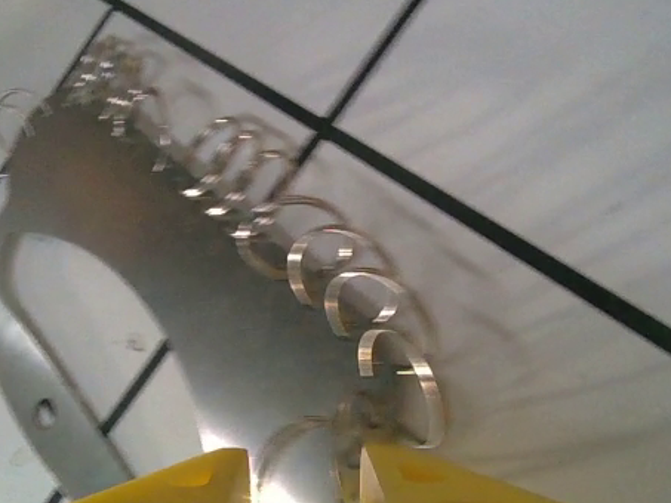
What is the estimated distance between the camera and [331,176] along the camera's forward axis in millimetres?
133

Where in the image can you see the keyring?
(296,268)

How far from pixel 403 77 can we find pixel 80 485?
12.4 cm

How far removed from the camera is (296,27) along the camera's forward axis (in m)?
0.150

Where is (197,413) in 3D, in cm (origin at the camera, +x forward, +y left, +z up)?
(13.0, 3.1, -3.7)

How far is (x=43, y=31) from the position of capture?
0.658 feet

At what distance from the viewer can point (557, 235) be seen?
10.9 centimetres

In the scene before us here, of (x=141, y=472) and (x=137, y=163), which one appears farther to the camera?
(x=137, y=163)

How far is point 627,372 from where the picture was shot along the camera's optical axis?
9.9cm

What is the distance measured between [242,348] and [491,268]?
0.182ft

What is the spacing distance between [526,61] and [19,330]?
0.149m

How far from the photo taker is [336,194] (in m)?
0.131

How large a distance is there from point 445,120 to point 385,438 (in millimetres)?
66

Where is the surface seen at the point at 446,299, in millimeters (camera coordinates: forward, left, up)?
(114, -21, -9)

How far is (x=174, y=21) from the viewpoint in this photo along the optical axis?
6.76 inches

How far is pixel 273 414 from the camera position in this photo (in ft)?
0.399

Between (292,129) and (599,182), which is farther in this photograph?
(292,129)

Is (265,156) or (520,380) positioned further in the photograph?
(265,156)
